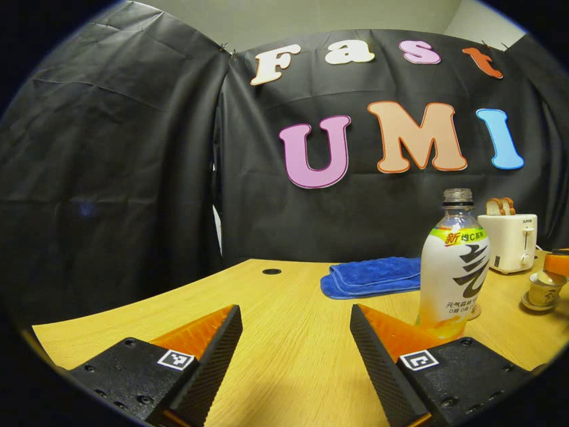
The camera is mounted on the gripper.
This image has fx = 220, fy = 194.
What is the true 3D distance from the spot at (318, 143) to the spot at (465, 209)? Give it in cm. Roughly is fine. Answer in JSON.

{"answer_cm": 82}

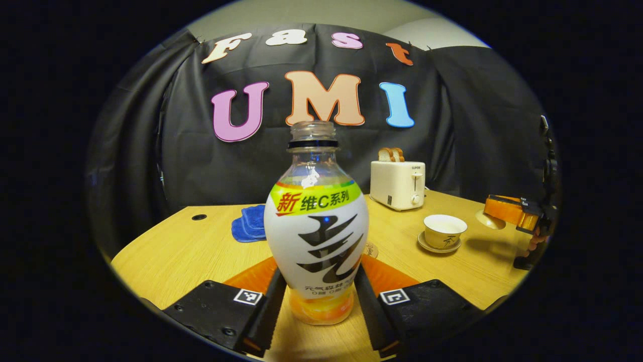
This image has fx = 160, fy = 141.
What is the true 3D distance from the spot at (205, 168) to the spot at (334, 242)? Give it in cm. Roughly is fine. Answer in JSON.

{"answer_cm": 84}

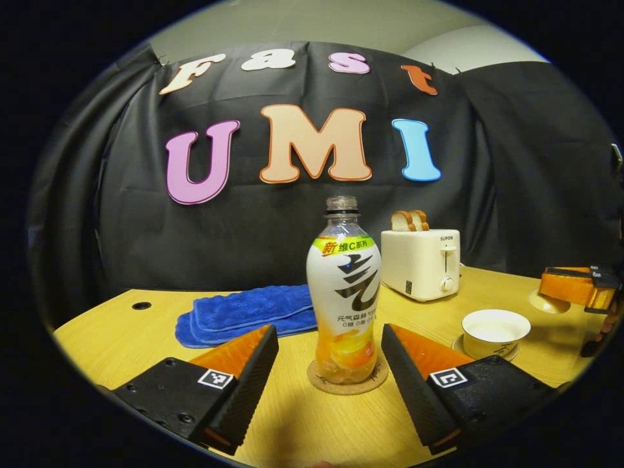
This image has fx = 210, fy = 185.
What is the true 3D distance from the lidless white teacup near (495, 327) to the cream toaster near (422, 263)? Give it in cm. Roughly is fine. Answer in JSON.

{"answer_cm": 24}

